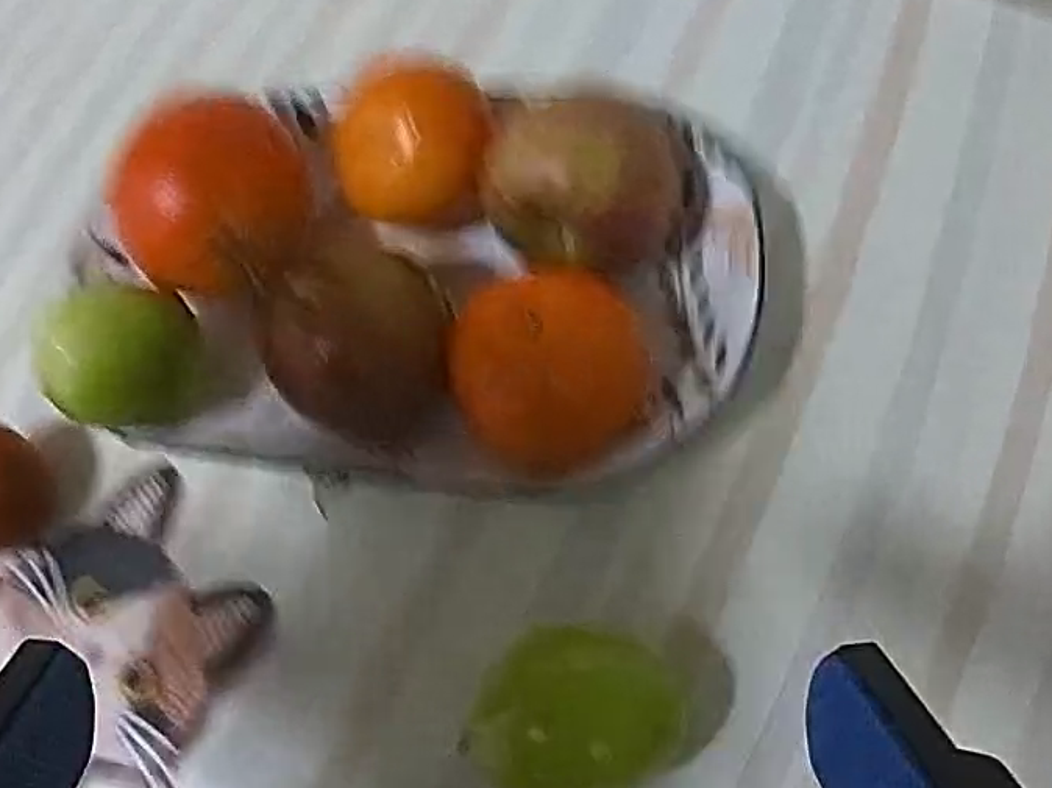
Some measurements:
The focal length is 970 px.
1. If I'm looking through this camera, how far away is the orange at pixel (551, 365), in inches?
The camera is 11.0 inches from the orange at pixel (551, 365).
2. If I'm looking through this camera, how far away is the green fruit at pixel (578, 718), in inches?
The camera is 9.7 inches from the green fruit at pixel (578, 718).
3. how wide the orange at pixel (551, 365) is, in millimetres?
59 millimetres
